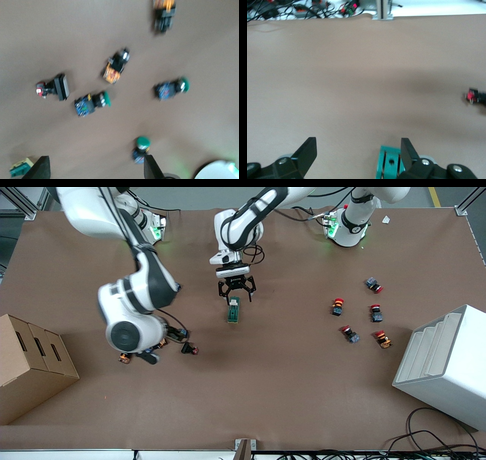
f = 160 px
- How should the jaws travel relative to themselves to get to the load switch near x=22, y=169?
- 19.4 centimetres left, then 13.4 centimetres down, then 20.7 centimetres forward.
